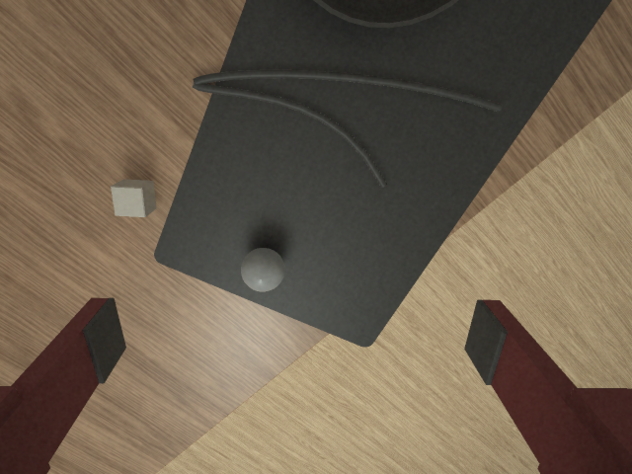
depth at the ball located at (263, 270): 0.327 m
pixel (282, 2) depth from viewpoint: 0.284 m
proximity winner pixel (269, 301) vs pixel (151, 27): pixel (151, 27)
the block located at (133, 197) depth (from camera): 0.312 m
